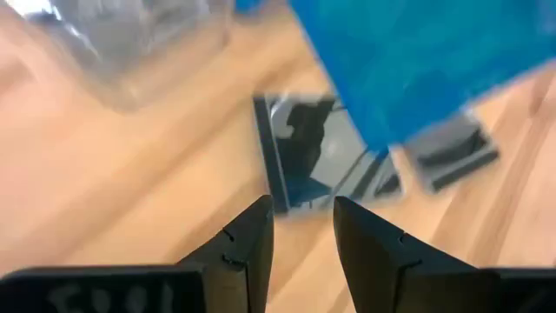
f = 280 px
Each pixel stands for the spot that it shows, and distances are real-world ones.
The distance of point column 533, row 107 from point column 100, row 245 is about 55.5 centimetres.
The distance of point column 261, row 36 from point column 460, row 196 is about 29.1 centimetres.
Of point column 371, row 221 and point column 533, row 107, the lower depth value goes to point column 371, row 221.
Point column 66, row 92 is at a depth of 24.6 centimetres.
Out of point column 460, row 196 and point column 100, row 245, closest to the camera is point column 100, row 245.
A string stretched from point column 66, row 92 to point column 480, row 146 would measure 45.5 centimetres.
